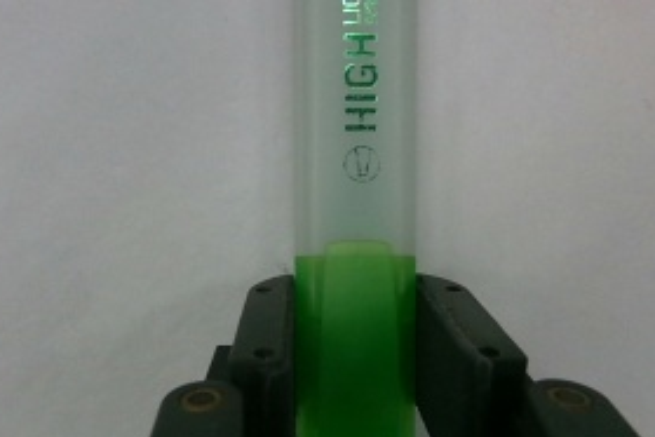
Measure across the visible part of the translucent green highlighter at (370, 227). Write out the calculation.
Physical size ≈ 2.1 cm
Edges: (299, 227), (414, 227)
Size in pixels = 414 − 299 = 115 px
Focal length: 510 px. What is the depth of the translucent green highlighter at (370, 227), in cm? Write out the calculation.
Depth = focal length × physical size / size in pixels = 510 × 2.1 / 115 = 9.3 cm
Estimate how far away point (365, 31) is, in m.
0.087
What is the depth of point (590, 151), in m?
0.110
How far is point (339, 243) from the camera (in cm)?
8.6
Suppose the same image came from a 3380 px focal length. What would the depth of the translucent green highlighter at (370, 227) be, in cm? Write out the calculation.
Depth = focal length × physical size / size in pixels = 3380 × 2.1 / 115 = 61.7 cm
